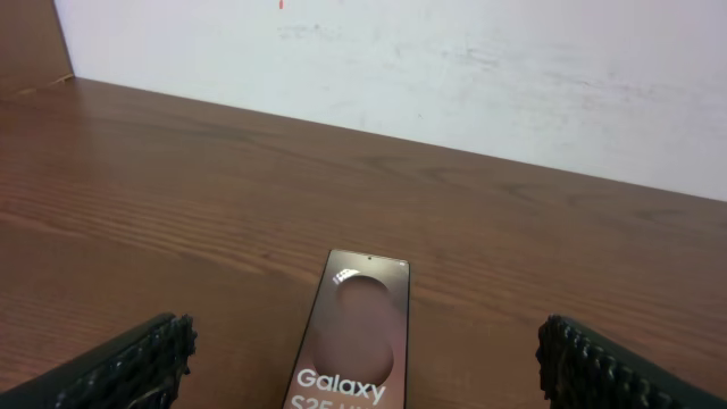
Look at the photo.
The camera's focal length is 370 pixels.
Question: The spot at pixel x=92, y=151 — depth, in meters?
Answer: 0.437m

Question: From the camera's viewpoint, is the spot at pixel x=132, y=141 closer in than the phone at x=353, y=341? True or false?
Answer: false

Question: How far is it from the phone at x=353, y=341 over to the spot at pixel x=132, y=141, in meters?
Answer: 0.401m

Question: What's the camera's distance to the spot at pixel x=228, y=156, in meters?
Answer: 0.480m

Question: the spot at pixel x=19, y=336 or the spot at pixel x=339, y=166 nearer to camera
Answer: the spot at pixel x=19, y=336

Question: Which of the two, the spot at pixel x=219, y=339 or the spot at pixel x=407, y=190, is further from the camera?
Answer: the spot at pixel x=407, y=190

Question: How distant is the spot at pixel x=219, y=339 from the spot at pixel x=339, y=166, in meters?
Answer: 0.290m

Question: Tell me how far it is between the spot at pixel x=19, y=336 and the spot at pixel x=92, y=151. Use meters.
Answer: 0.267m

